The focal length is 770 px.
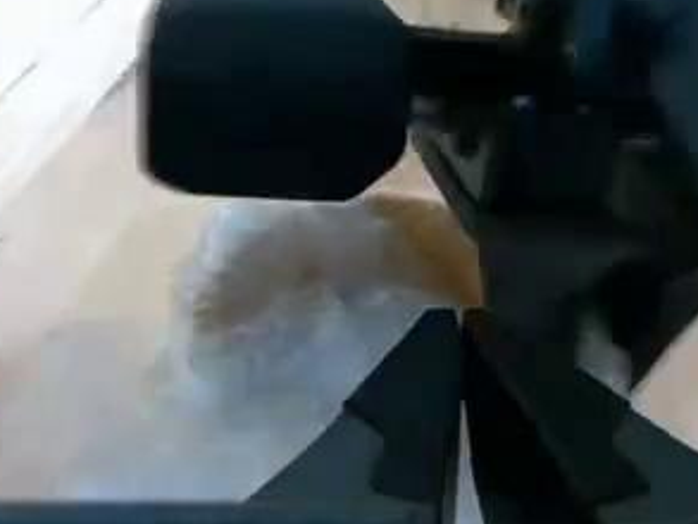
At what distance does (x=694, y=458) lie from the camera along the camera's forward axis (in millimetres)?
65

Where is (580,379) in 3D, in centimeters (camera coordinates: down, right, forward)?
(1.2, 2.4, 8.1)

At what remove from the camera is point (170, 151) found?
0.116 m

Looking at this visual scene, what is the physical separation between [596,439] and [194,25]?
7.9cm

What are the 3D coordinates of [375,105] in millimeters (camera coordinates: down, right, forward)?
(-23, 4, 114)

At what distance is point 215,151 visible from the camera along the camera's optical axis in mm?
116

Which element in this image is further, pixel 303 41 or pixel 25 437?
pixel 25 437

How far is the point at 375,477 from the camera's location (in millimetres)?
62

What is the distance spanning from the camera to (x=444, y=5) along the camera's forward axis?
0.460m

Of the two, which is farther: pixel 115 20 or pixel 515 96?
pixel 115 20

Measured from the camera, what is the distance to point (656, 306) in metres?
0.163

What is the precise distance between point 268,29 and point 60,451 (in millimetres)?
181

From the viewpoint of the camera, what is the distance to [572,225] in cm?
14.6

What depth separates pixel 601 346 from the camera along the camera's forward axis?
0.534ft

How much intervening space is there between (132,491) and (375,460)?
0.195 meters

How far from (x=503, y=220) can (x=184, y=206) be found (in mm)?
202

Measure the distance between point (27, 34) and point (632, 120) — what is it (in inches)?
14.52

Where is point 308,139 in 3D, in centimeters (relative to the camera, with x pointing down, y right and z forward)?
(-1.8, -0.6, 11.5)

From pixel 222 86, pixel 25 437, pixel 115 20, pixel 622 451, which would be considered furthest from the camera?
pixel 115 20

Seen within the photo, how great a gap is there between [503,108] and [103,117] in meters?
0.270

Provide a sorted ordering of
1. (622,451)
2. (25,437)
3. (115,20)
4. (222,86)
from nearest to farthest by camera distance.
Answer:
(622,451) → (222,86) → (25,437) → (115,20)

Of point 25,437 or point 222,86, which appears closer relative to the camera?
point 222,86

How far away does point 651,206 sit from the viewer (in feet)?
0.464
